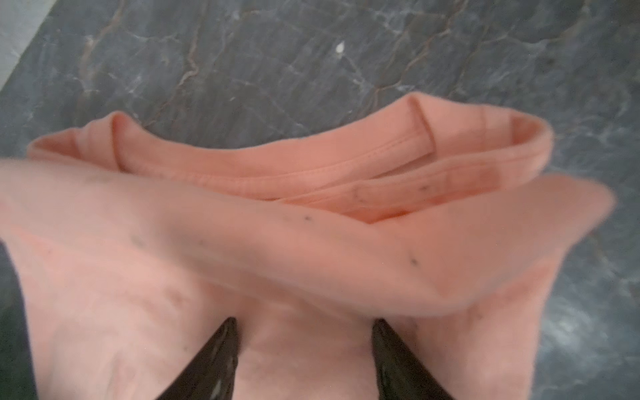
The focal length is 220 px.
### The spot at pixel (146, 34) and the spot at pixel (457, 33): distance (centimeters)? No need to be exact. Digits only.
16

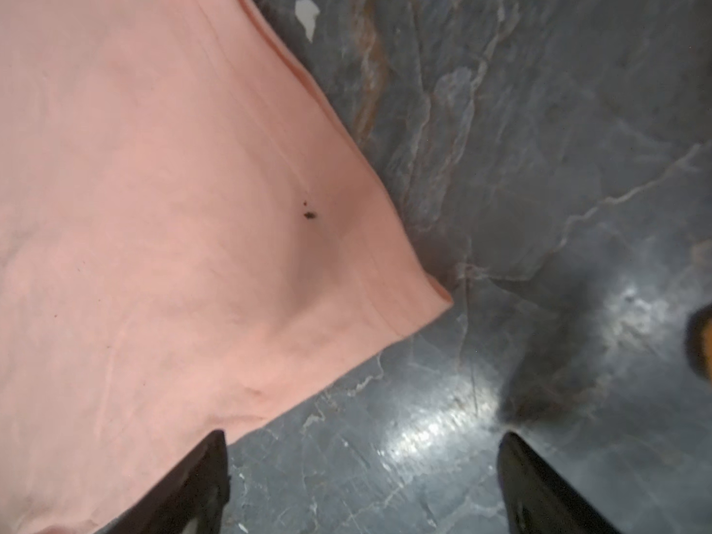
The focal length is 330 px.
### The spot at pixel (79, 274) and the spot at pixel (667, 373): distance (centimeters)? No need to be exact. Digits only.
24

